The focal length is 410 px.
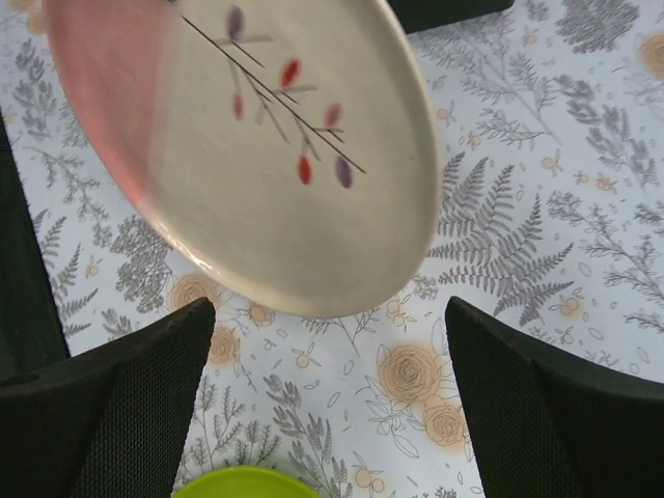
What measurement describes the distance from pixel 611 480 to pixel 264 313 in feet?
0.86

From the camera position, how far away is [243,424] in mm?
294

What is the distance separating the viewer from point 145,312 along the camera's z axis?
0.32 m

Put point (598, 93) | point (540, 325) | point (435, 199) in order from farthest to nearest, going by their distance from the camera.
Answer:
1. point (598, 93)
2. point (540, 325)
3. point (435, 199)

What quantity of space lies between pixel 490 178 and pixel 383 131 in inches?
7.73

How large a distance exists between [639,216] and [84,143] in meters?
0.45

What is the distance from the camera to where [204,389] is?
0.993 ft

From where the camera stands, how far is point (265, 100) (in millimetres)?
162

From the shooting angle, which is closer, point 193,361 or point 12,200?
point 193,361

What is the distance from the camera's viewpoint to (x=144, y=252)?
1.080 feet

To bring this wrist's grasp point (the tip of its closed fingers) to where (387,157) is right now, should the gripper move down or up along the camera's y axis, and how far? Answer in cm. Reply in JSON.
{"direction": "up", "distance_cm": 5.4}

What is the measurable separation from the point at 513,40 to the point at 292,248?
0.27 meters

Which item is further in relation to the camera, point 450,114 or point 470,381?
point 450,114

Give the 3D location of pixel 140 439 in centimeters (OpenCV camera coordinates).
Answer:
(-4.4, 4.3, 9.3)

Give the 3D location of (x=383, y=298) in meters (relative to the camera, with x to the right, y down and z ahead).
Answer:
(0.025, 0.022, 0.197)

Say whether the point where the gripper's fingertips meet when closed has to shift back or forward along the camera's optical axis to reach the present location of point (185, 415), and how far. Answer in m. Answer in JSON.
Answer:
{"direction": "back", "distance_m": 0.029}

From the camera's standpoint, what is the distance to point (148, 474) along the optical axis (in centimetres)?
9.7

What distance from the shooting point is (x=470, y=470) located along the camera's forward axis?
0.893ft

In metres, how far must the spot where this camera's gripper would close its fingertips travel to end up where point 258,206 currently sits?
0.08

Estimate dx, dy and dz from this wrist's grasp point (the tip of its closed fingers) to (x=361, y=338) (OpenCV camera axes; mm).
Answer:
(23, 43, 148)

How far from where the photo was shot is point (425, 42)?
33.7 cm

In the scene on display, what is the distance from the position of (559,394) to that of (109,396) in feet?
0.28

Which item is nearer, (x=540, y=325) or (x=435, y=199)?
(x=435, y=199)

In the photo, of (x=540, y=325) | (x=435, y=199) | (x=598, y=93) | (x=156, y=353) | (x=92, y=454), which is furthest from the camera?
(x=598, y=93)

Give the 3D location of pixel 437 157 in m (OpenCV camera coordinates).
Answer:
(0.035, -0.032, 0.136)

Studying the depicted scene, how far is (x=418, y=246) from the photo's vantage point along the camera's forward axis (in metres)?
0.16

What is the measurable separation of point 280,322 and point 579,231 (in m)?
0.23
